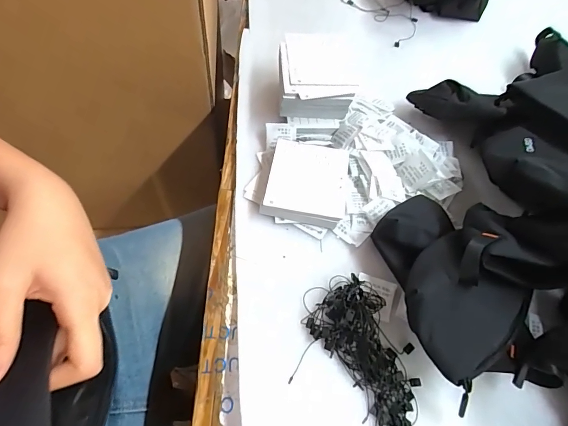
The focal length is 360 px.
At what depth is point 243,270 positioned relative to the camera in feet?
1.260

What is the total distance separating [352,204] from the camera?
1.432 ft

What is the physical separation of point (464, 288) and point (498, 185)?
209mm

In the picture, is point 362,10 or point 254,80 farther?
point 362,10

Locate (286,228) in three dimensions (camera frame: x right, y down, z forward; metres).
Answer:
(0.003, 0.018, 0.416)

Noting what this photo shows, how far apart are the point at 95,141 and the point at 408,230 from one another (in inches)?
20.63

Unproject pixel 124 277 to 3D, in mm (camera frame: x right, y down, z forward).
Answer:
(-183, 74, 413)

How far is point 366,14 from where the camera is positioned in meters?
0.715

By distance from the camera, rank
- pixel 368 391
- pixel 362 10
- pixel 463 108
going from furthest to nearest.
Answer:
pixel 362 10 → pixel 463 108 → pixel 368 391

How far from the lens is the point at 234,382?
1.084 feet

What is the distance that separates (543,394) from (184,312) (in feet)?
1.281

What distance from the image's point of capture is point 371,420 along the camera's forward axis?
0.317 m

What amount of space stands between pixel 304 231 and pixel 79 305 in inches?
9.71

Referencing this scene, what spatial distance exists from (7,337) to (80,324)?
3.9 centimetres

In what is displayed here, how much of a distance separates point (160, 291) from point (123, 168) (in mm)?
313

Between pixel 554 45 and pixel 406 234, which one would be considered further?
pixel 554 45

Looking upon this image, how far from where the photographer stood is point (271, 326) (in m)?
0.355

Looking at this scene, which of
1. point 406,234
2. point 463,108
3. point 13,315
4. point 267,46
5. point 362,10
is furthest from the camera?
point 362,10

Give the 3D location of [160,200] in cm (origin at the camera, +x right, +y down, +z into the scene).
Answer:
(-24.0, -2.4, 69.8)

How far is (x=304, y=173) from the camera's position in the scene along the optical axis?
43.7cm

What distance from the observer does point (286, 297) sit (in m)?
0.371

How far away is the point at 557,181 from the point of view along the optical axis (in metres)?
0.336

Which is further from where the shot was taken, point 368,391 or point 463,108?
point 463,108
